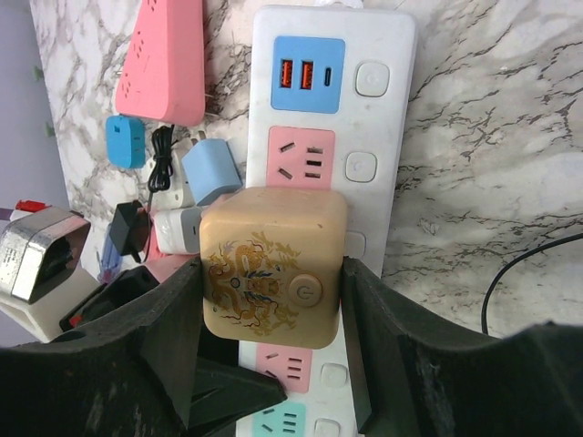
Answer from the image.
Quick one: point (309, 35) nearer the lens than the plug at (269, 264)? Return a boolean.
False
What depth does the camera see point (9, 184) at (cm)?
58.9 cm
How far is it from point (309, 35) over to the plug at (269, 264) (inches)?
4.2 in
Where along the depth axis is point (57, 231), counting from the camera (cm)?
18.7 cm
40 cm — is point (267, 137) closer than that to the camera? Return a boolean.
True
